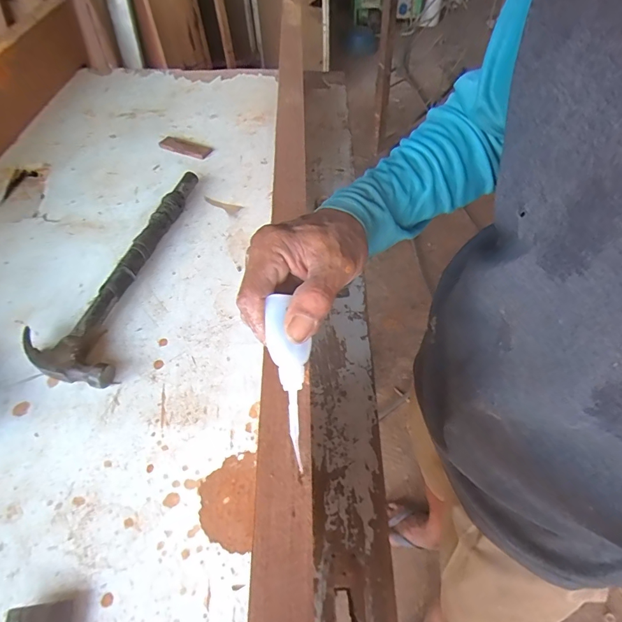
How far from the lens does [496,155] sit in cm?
39.8

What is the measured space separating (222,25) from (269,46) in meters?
0.284

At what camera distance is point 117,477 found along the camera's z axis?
37.4cm

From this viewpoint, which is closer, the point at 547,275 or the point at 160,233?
the point at 547,275

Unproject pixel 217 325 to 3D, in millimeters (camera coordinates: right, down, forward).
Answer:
(-107, 17, 470)

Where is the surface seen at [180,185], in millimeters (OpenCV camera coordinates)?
(-186, -179, 581)

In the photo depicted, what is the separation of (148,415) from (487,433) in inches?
13.28

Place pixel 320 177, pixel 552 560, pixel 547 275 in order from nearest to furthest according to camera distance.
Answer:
pixel 547 275, pixel 552 560, pixel 320 177

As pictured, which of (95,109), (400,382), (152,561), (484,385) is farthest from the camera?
(400,382)

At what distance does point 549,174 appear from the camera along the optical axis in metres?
0.258

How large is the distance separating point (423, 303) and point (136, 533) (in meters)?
1.318

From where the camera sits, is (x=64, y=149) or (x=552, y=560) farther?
(x=64, y=149)

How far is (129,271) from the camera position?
1.616ft

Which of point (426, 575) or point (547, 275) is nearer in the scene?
point (547, 275)

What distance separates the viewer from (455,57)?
2040mm

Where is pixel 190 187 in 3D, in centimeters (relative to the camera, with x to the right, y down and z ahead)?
(-17.4, -17.9, 59.3)

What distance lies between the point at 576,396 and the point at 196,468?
1.031ft

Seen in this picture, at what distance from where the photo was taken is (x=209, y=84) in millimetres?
796

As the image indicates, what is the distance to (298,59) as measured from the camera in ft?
2.045

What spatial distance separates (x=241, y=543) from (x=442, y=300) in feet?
1.155

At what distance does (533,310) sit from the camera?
12.35 inches

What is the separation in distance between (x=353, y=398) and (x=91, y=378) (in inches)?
10.45

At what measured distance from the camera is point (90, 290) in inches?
20.09
